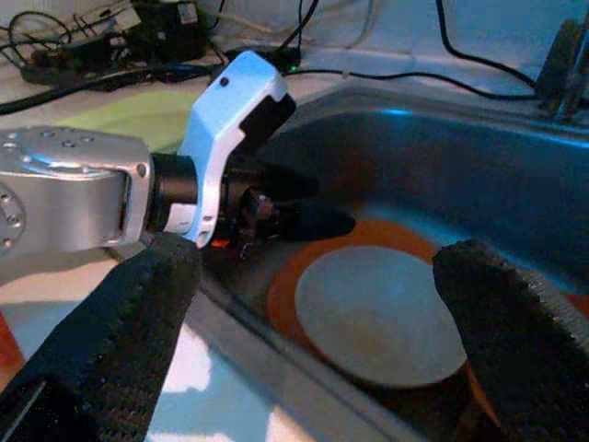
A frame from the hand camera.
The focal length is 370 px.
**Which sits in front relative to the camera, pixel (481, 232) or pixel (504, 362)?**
pixel (504, 362)

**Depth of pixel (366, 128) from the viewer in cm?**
47.0 centimetres

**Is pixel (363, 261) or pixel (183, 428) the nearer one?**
pixel (183, 428)

